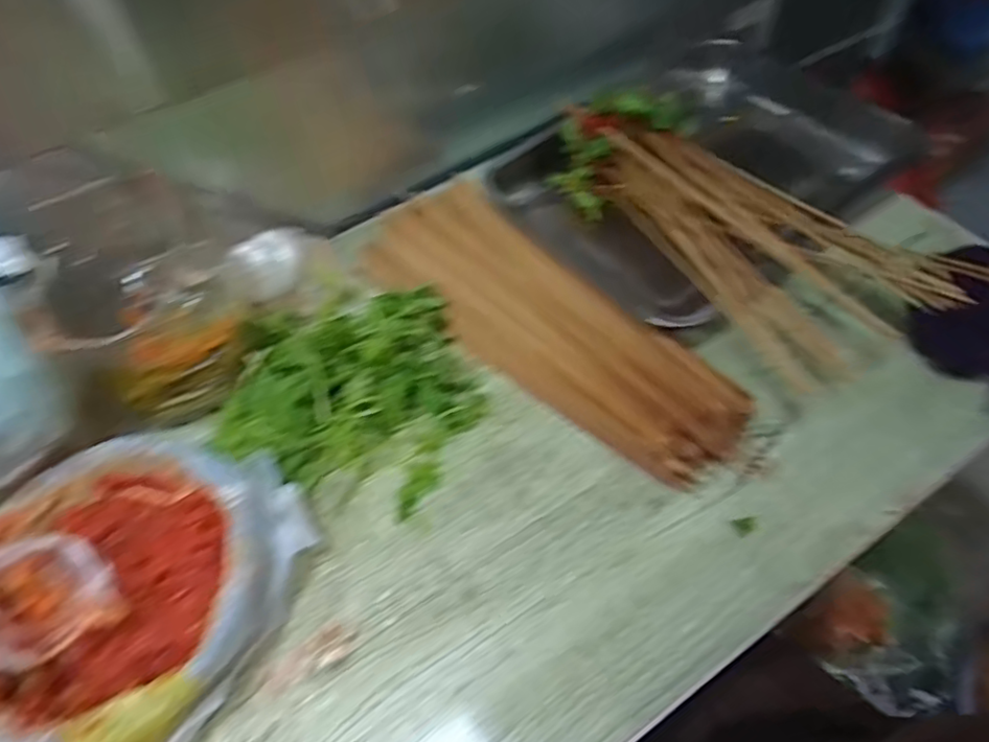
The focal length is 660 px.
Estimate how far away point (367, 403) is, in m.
0.56
